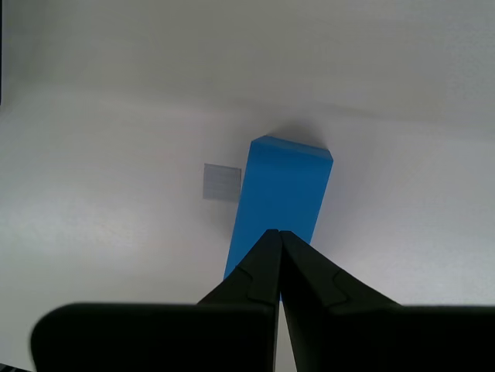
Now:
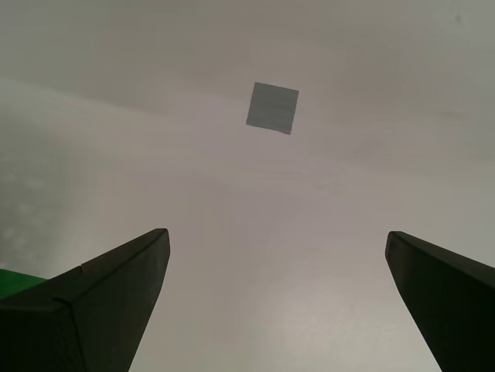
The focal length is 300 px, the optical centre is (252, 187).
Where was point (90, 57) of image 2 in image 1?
out of view
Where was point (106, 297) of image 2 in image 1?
on the gripper
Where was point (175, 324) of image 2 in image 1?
out of view
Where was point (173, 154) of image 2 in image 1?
out of view
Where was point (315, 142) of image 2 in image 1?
out of view
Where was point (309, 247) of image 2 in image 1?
out of view
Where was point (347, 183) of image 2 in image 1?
out of view
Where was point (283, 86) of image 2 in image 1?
out of view
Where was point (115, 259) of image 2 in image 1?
on the gripper
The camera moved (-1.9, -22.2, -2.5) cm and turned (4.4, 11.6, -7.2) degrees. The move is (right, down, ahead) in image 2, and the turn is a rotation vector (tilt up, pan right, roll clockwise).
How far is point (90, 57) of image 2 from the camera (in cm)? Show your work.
Same point in image 1: out of view, so can't triangulate
Estimated depth ~ 16.8 cm
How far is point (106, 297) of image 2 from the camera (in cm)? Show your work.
Same point in image 1: it moves with the camera, so can't triangulate
Estimated depth ~ 6.8 cm
